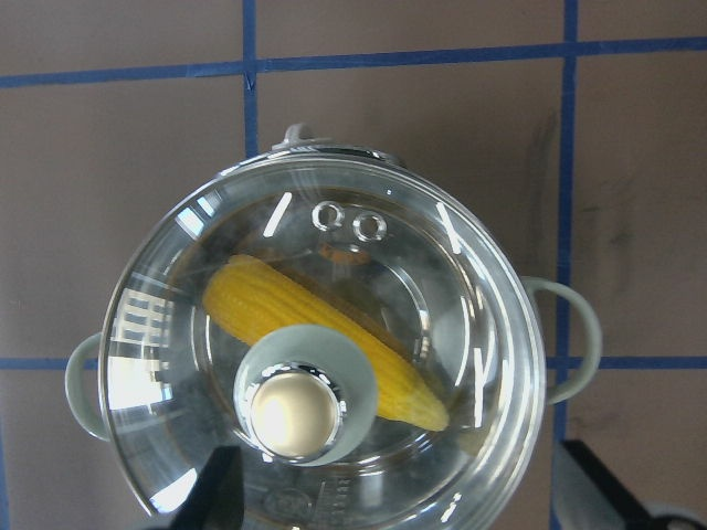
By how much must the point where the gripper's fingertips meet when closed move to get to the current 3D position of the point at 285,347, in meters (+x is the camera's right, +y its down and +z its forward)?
(-0.045, -0.021, 0.073)

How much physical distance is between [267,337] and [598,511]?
16.4cm

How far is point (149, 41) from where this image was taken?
40.5 cm

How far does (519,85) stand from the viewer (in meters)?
0.384

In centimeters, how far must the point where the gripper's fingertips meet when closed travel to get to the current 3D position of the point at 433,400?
18.4

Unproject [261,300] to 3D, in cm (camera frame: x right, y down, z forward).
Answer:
(-6.3, 2.5, 32.3)

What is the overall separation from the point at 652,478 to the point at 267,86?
43.5 cm

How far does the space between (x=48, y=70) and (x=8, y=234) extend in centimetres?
14.2

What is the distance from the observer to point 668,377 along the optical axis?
39.6cm

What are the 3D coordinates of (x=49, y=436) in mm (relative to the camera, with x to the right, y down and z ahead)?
(-274, 154, 447)

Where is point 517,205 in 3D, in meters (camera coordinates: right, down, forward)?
(0.121, -0.043, 0.393)

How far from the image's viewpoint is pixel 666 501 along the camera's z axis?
40.4cm

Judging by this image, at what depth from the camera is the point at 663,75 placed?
375mm

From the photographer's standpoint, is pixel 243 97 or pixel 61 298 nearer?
pixel 243 97

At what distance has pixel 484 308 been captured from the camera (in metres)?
0.294

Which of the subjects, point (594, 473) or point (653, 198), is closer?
point (594, 473)

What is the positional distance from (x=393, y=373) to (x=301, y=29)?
0.882 ft

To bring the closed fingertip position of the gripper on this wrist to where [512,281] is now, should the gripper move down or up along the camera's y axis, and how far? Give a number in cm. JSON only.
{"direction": "up", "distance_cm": 5.0}

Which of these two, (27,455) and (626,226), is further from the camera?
(27,455)

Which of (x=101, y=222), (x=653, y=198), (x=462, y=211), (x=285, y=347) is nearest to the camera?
(x=285, y=347)

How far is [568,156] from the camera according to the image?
0.386 metres

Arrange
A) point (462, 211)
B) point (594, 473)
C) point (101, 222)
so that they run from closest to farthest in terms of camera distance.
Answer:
point (594, 473) → point (462, 211) → point (101, 222)

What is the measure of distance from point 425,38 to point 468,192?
0.121 meters

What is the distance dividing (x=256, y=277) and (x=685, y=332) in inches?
12.84

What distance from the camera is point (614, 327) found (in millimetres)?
396

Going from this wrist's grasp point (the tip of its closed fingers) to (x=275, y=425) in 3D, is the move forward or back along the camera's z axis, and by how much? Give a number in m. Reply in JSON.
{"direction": "forward", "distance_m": 0.055}

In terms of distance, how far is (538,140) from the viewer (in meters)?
0.387
